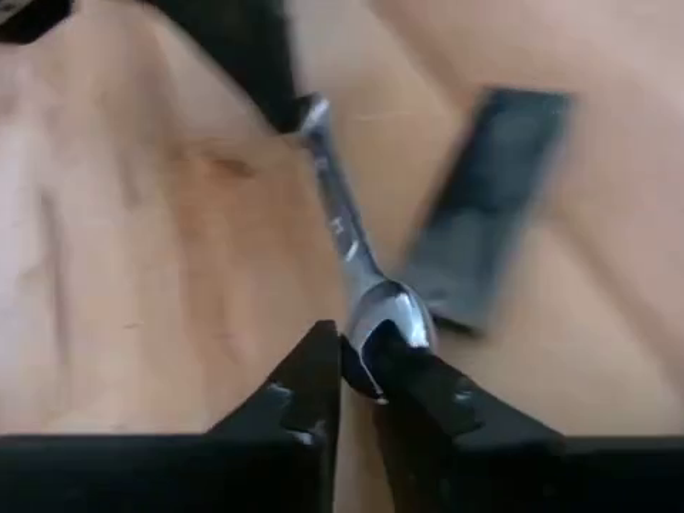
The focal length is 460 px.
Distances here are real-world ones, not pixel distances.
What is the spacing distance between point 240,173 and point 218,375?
0.250 feet

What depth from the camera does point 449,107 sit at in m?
0.152

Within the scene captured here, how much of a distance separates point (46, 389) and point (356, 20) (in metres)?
0.183

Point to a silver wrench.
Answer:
[344,230]

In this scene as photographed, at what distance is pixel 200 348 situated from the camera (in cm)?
14.1

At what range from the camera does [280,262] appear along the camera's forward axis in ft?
0.481

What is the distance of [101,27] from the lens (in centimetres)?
27.0

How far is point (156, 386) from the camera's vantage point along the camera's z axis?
0.140 m

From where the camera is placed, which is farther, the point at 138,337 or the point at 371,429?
the point at 138,337

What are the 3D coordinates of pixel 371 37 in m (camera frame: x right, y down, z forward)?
(0.011, -0.085, 0.181)

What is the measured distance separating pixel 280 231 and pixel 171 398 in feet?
0.203

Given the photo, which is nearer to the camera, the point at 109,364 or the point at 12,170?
the point at 109,364

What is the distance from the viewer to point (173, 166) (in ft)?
0.613

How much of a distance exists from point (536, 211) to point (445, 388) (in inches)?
2.93

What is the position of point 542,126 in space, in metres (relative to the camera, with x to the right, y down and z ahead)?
(0.058, -0.038, 0.137)

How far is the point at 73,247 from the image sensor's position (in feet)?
0.604

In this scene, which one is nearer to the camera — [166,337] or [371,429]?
[371,429]

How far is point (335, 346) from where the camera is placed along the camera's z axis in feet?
0.286
